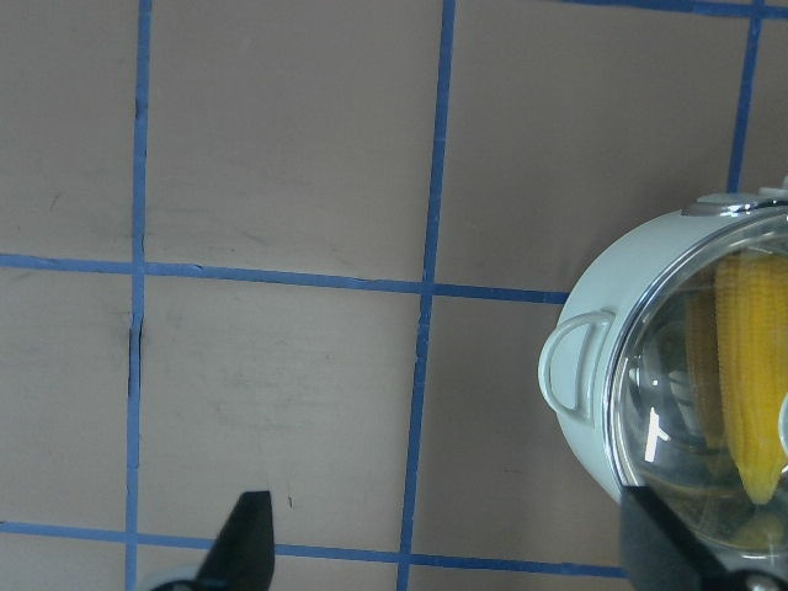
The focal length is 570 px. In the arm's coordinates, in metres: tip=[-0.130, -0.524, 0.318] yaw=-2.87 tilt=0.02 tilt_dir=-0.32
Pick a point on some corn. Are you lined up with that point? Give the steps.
Corn: at (751, 282)
Going straight down, the gripper lands at: (417, 329)
Error right in the image ≈ 0.222 m
Error up in the image ≈ 0.043 m
Image right, in the arm's axes = (cos(yaw), sin(yaw)) = (cos(-2.87), sin(-2.87)) = (-0.963, -0.268)
Image up, in the arm's axes = (-sin(yaw), cos(yaw)) = (0.268, -0.963)
Move = error right * image right + error up * image up = 0.222 * (-0.963, -0.268) + 0.043 * (0.268, -0.963) = (-0.202, -0.101) m
Goal = tip + move = (-0.130, -0.524) + (-0.202, -0.101) = (-0.332, -0.625) m
Distance to move = sqrt((-0.202)^2 + (-0.101)^2) = 0.226 m
Lined up (within 0.02 m)? 0.226 >= 0.02, so no
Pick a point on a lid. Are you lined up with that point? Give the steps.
Lid: at (698, 369)
Going straight down, the gripper lands at: (417, 329)
Error right in the image ≈ 0.215 m
Error up in the image ≈ -0.028 m
Image right, in the arm's axes = (cos(yaw), sin(yaw)) = (cos(-2.87), sin(-2.87)) = (-0.963, -0.268)
Image up, in the arm's axes = (-sin(yaw), cos(yaw)) = (0.268, -0.963)
Move = error right * image right + error up * image up = 0.215 * (-0.963, -0.268) + (-0.028) * (0.268, -0.963) = (-0.215, -0.031) m
Goal = tip + move = (-0.130, -0.524) + (-0.215, -0.031) = (-0.345, -0.555) m
Distance to move = sqrt((-0.215)^2 + (-0.031)^2) = 0.217 m
Lined up (within 0.02 m)? 0.217 >= 0.02, so no
